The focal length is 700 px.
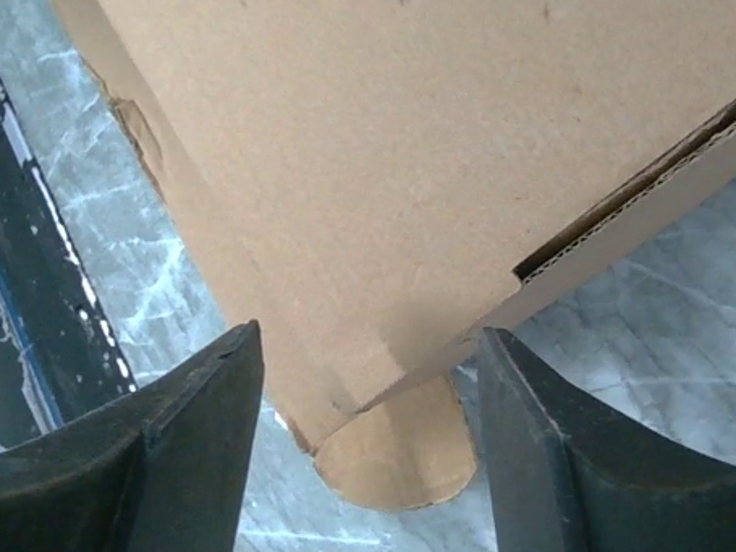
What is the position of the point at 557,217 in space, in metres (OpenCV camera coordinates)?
(0.040, -0.012, 0.147)

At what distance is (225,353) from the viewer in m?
0.126

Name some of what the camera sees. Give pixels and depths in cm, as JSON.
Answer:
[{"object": "paper box", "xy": [379, 33], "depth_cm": 16.5}]

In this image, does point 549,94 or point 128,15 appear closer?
point 549,94

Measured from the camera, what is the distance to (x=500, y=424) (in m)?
0.119

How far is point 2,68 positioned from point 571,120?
324mm

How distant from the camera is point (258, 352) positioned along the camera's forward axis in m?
0.149

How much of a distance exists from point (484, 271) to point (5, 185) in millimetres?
303

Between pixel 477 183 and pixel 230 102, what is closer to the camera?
pixel 477 183

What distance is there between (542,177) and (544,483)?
8.0 centimetres

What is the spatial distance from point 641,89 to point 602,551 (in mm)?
100

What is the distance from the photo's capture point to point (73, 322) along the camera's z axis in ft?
1.143

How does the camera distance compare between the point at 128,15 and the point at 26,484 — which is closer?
the point at 26,484

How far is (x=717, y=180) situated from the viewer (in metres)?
0.173

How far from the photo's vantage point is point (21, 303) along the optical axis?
37.0cm

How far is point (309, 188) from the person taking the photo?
181mm

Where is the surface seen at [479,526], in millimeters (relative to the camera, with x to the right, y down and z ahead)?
(38, 85, 238)

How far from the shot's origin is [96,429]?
9.2 cm
